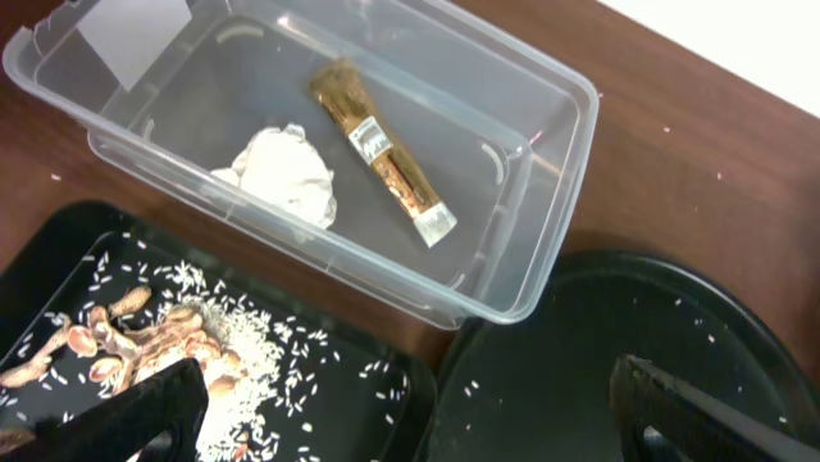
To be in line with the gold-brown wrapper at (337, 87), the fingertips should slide 59 mm left.
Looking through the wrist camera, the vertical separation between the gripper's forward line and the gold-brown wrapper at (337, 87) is 29 mm up.
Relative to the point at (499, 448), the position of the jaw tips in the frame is higher.
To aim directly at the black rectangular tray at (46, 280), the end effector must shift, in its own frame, down.
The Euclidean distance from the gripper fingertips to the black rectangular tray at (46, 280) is 298 mm.
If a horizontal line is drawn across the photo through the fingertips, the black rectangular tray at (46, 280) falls above it.
